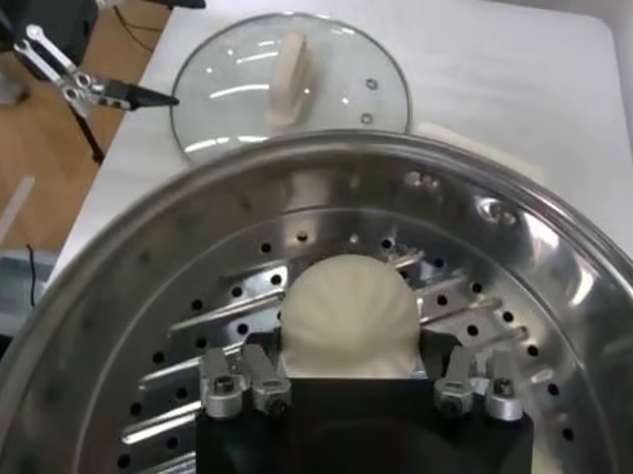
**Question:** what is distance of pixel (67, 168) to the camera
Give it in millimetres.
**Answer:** 1332 millimeters.

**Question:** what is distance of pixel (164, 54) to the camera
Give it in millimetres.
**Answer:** 538 millimeters.

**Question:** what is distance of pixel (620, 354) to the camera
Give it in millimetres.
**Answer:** 198 millimeters.

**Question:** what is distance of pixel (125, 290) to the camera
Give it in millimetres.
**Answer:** 223 millimeters.

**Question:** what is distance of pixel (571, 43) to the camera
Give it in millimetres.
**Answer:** 561 millimeters.

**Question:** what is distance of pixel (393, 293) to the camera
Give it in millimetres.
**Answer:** 234 millimeters.

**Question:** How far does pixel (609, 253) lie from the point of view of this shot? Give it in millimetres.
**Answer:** 191 millimeters.

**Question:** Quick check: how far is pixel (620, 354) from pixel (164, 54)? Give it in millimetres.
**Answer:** 560 millimeters.

